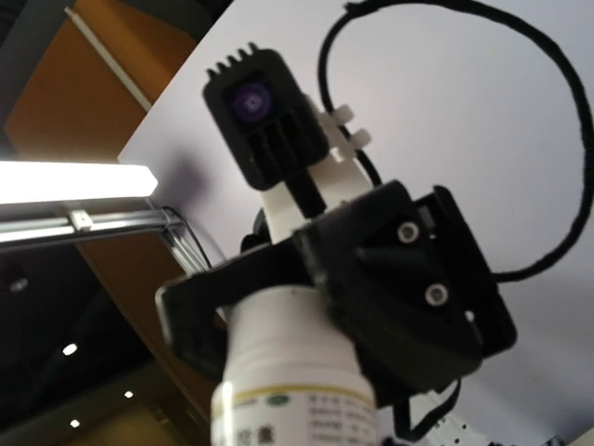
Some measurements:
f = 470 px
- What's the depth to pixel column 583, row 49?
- Estimated at 61.6 centimeters.
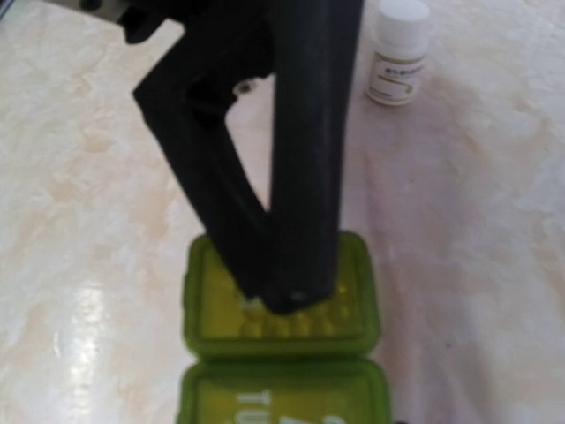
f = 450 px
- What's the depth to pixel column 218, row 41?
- Estimated at 10.0 centimeters.
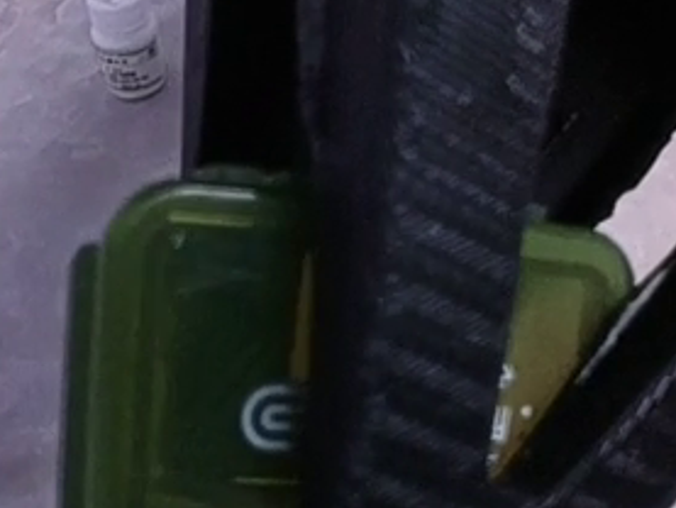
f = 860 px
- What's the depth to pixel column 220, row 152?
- Estimated at 7.7 centimeters.
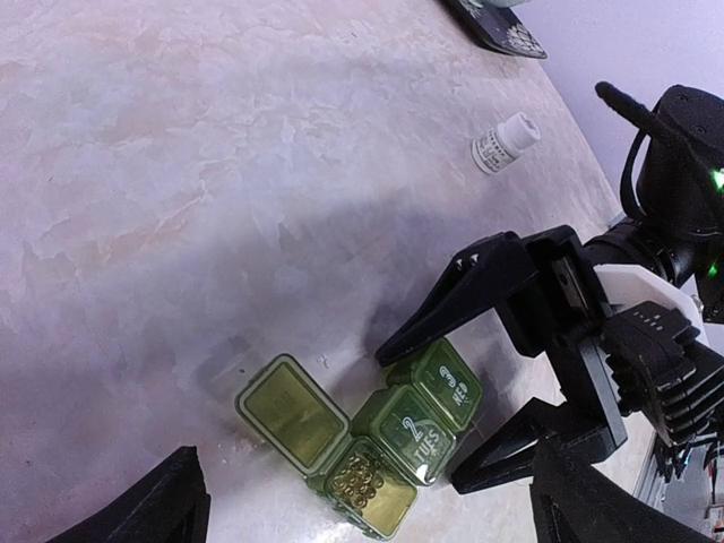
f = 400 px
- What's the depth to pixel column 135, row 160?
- Estimated at 14.5 centimeters.
